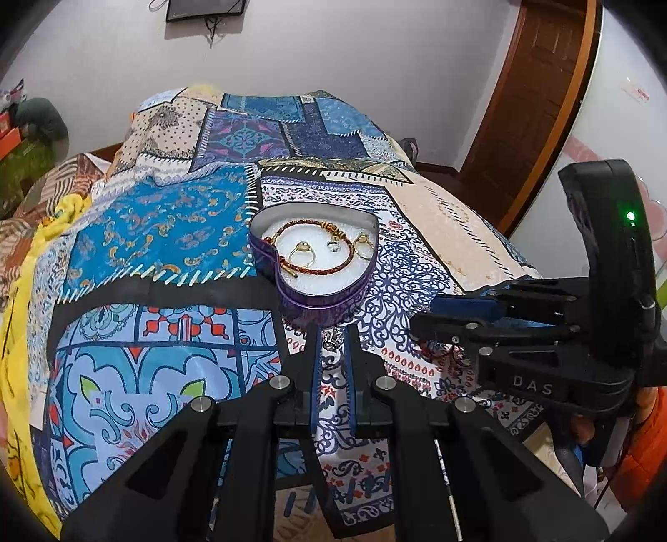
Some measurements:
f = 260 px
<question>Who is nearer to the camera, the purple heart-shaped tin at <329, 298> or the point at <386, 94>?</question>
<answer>Pretty sure it's the purple heart-shaped tin at <329, 298>.</answer>
